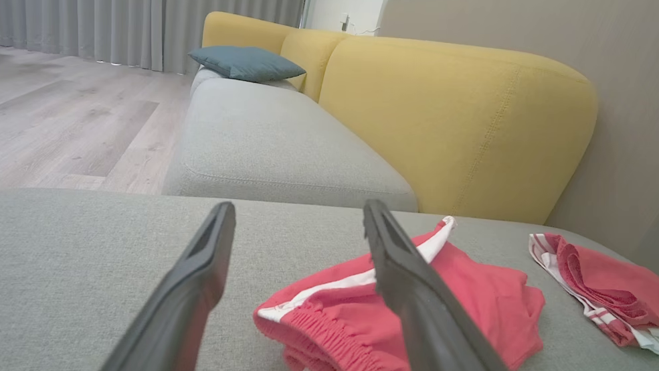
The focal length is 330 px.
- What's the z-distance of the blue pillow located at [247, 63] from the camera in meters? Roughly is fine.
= 1.62
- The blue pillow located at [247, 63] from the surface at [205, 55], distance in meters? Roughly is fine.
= 0.28
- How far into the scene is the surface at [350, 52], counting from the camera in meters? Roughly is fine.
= 1.40
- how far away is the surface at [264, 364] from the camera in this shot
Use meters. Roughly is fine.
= 0.24
